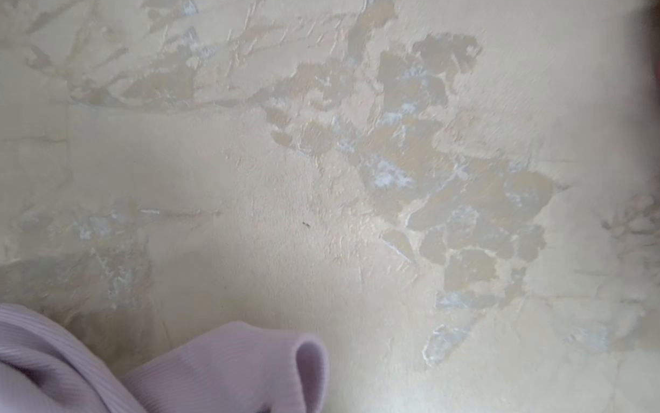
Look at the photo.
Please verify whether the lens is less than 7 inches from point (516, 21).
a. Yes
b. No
b
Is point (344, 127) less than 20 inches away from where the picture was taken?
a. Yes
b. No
a
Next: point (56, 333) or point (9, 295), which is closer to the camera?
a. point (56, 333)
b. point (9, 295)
a
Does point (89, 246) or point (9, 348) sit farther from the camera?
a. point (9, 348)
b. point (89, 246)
b
